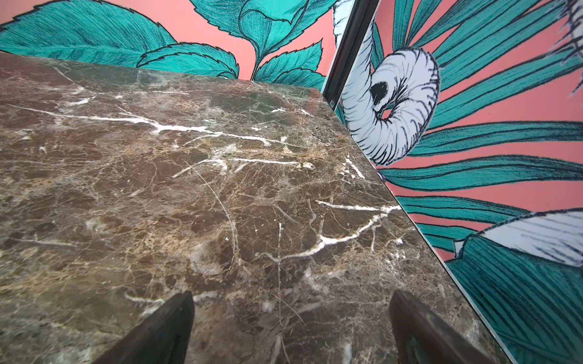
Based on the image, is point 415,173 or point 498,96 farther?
point 415,173

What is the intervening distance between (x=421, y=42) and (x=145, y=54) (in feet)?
1.400

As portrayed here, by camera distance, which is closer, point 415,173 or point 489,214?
point 489,214

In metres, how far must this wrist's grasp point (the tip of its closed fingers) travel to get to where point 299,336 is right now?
0.075

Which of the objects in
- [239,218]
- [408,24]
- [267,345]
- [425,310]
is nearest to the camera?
[425,310]

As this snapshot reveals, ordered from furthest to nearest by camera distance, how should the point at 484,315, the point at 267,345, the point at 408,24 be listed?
the point at 408,24 → the point at 484,315 → the point at 267,345

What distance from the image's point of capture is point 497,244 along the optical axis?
231 mm

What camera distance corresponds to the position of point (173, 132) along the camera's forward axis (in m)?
0.250

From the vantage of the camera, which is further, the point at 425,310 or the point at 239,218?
the point at 239,218

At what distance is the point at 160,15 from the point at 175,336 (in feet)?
1.307

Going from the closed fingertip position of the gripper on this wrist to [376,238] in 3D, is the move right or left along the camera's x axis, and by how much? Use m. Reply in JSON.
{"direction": "right", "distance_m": 0.095}

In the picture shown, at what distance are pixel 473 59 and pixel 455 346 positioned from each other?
0.307m

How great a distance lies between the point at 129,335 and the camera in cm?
6.8

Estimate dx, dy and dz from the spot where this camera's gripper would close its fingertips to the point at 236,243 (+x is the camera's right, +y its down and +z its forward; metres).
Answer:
(-0.047, -0.003, 0.086)

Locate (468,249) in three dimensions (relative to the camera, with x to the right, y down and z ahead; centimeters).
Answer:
(22.7, 7.5, 25.7)

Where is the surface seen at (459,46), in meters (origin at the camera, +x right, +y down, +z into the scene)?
(0.212, -0.162, 0.254)

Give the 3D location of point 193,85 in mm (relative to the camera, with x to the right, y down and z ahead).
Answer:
(-155, -152, 333)

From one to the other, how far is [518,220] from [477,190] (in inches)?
1.77

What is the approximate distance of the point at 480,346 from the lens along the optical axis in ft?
0.571

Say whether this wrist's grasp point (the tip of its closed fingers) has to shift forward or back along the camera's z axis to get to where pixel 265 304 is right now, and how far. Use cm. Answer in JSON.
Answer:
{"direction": "forward", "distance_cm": 6.1}

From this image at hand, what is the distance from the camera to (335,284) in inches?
7.06

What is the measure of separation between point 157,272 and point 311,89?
0.409m

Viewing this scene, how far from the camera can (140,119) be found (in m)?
0.250

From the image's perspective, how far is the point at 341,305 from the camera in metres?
0.170

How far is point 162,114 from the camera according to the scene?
267 mm

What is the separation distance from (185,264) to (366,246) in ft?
0.560

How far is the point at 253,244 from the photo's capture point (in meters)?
0.184
